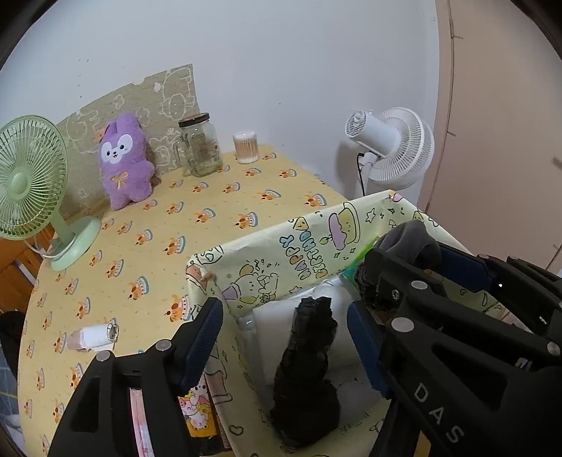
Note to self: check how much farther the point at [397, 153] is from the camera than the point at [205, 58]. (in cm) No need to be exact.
around 16 cm
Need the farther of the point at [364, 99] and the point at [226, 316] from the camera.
the point at [364, 99]
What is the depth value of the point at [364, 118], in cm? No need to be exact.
around 53 cm
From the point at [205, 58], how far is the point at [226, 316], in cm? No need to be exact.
around 58 cm
